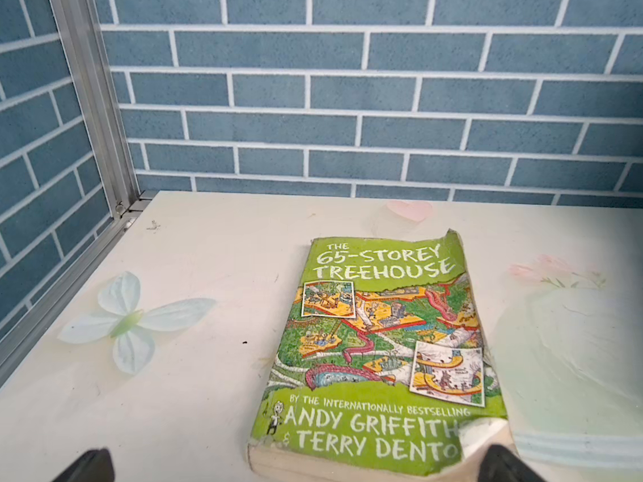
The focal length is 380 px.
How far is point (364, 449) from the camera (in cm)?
18.6
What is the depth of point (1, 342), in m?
0.334
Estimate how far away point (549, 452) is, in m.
0.219
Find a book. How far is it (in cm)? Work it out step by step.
Location: (380, 419)
Edge pixels: (282, 335), (499, 388)
Apparent size = √((499 − 282)² + (388 − 335)²) = 223 px
Actual size ≈ 12.8 cm
Distance from the camera = focal length × actual size / apparent size = 380 × 12.8 / 223 = 21.8 cm
